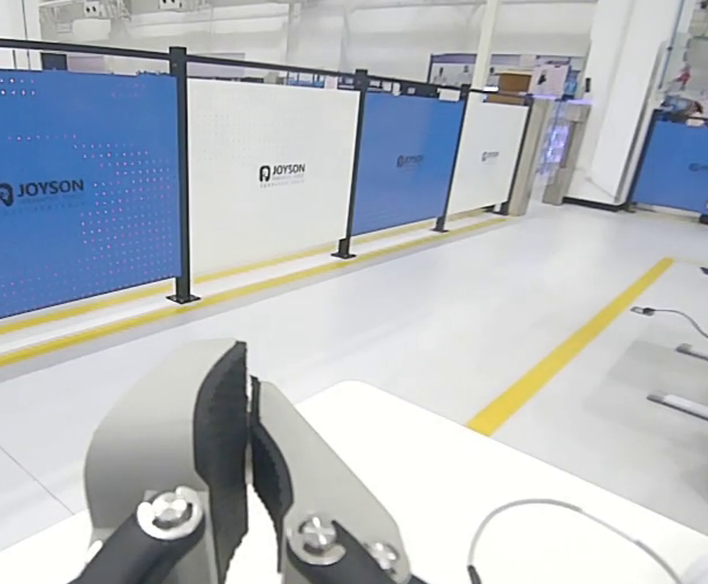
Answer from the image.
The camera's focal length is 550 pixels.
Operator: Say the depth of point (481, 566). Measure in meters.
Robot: Roughly 0.56 metres.
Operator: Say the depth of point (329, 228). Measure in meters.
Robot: Roughly 3.68 metres.
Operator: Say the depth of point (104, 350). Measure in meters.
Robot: Roughly 2.07 metres.
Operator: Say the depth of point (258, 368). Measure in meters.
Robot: Roughly 2.16 metres.
